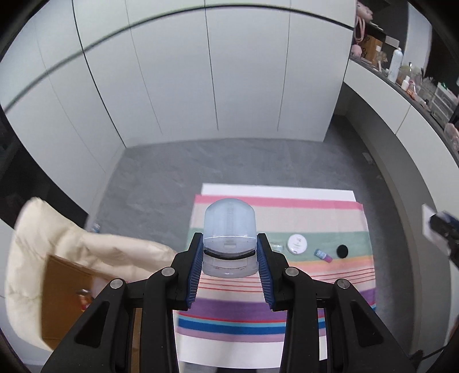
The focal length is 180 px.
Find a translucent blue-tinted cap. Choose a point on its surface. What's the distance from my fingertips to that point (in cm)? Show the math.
Where the fingertips would meet: at (228, 239), depth ≈ 13.1 cm
Translucent blue-tinted cap: at (229, 229), depth ≈ 11.9 cm
Forward = object depth - fingertip depth = 11.9 - 13.1 = -1.2 cm
Right of the fingertips ≈ 0.1 cm
Down from the fingertips ≈ -1.0 cm
Straight-line distance = sqrt(forward^2 + right^2 + down^2) = sqrt((-1.2)^2 + 0.1^2 + (-1.0)^2) = 1.6 cm
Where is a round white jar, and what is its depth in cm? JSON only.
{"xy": [297, 244], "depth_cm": 45.2}
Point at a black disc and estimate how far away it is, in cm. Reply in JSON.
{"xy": [342, 251], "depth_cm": 43.2}
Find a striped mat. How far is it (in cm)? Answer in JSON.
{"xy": [326, 271], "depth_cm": 41.1}
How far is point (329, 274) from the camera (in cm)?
40.5
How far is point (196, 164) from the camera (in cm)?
130.0
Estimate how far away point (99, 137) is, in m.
1.107
